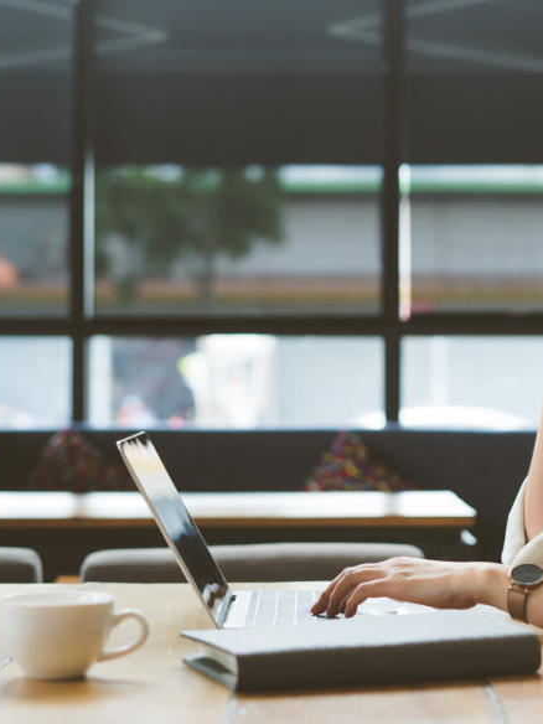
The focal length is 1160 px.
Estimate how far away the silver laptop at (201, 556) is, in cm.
139.0
